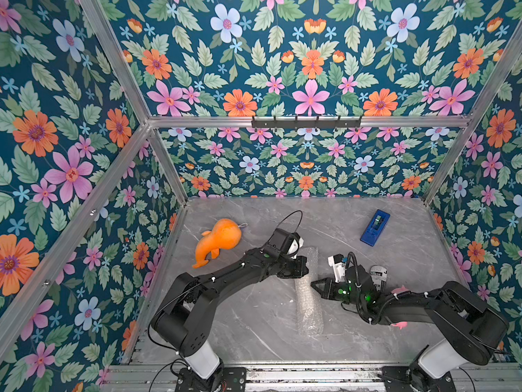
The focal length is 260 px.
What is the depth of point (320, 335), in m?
0.833
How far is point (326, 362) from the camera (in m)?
0.804
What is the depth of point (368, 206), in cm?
120.9
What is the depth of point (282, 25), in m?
0.731
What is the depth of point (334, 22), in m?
0.722
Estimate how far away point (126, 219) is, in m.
0.877
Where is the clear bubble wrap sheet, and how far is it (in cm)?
(310, 315), 81.4 cm
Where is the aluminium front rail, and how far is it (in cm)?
(118, 380), 76.8 cm
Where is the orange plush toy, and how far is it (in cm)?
(225, 234), 99.9 cm
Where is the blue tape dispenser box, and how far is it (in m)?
(370, 236), 1.025 m
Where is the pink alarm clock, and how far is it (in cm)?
(400, 325), 84.9 cm
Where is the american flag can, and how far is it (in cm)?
(379, 273), 94.1 cm
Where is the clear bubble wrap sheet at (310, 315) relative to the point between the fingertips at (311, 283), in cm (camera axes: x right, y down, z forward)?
-0.7, 8.6, -6.2
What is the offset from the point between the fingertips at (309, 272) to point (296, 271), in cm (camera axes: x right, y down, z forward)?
-4.7, -2.1, -8.9
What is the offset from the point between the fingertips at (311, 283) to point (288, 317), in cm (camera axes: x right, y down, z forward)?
-7.8, 11.7, 0.1
